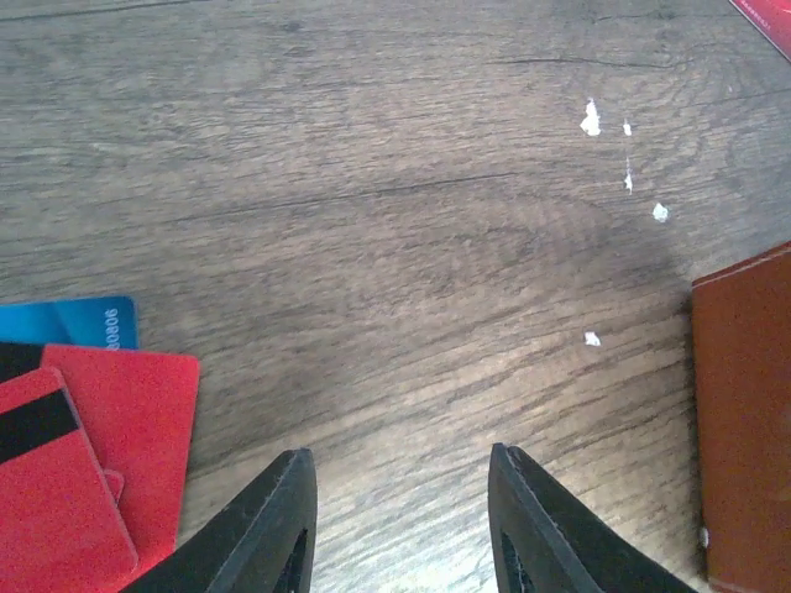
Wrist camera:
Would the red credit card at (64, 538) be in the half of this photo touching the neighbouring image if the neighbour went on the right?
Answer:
No
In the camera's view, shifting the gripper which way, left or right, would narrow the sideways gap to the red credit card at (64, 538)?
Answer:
Left
